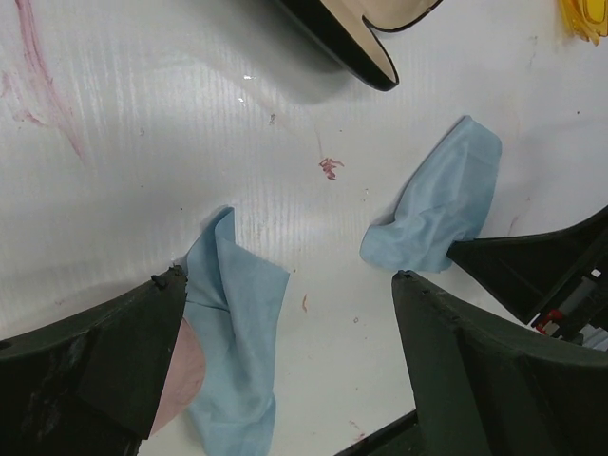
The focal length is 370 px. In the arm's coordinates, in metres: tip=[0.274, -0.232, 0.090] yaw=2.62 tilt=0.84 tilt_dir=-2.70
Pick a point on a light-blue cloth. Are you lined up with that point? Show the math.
Light-blue cloth: pixel (446, 199)
Where the gripper would land if lowered straight down: (230, 245)
Error right in the picture ≈ 0.189 m
Error up in the picture ≈ 0.009 m
Picture right, in the arm's axes = (cos(yaw), sin(yaw)) = (cos(2.62), sin(2.62)) = (-0.867, 0.498)
Picture up, in the arm's axes = (-sin(yaw), cos(yaw)) = (-0.498, -0.867)
Move = error right * picture right + error up * picture up = 0.189 * (-0.867, 0.498) + 0.009 * (-0.498, -0.867) = (-0.168, 0.086) m
Target = tip + move = (0.274, -0.232) + (-0.168, 0.086) = (0.106, -0.146) m
Length of the move = sqrt((-0.168)^2 + 0.086^2) = 0.189 m
Lined up (within 0.02 m)? 0.189 >= 0.02, so no
